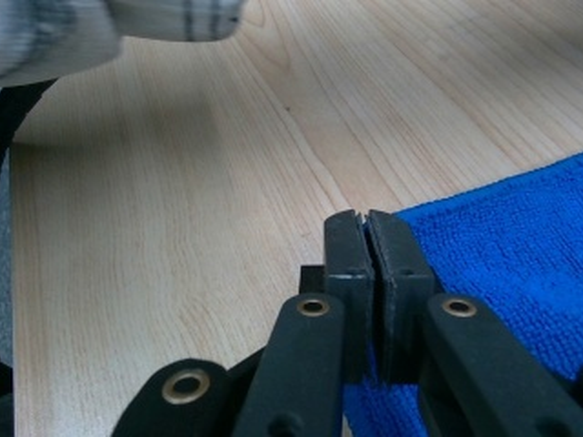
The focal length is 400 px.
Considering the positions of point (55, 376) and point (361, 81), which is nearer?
point (55, 376)

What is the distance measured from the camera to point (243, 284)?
0.14m

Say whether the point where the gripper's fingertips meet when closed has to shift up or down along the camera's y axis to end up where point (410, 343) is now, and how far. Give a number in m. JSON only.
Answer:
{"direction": "down", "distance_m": 0.018}

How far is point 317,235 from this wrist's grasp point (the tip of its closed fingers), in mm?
32

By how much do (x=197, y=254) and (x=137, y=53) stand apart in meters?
0.13

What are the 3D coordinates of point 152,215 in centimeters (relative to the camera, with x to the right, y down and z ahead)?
(-5.2, -0.1, 15.6)

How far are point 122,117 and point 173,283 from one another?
92 mm

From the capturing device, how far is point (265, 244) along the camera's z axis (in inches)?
5.62

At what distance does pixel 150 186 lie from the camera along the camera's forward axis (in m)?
0.16

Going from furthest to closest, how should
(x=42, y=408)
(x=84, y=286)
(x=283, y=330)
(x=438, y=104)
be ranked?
(x=438, y=104)
(x=84, y=286)
(x=42, y=408)
(x=283, y=330)

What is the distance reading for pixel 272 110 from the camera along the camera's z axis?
0.588 ft

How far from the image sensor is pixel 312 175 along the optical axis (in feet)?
0.52

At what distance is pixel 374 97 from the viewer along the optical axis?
0.580 ft

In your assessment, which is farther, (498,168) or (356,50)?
(356,50)

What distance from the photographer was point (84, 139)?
0.601 feet

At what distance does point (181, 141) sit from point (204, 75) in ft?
0.14

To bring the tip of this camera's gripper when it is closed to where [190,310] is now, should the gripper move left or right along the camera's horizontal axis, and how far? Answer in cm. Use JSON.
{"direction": "left", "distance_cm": 5.2}

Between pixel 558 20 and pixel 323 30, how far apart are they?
12.2 cm

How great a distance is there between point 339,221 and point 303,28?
5.97 inches

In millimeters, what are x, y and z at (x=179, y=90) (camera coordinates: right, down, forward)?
(-53, -61, 194)

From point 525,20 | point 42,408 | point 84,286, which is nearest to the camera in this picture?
point 42,408

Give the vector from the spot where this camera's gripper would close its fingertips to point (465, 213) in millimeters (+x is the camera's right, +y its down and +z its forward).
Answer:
(42, -8, 23)

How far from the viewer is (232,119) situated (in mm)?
179

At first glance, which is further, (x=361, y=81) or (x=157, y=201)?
(x=361, y=81)

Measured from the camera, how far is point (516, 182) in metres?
0.14

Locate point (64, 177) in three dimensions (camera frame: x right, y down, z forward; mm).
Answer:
(-93, -17, 172)

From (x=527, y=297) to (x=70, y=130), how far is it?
194 mm
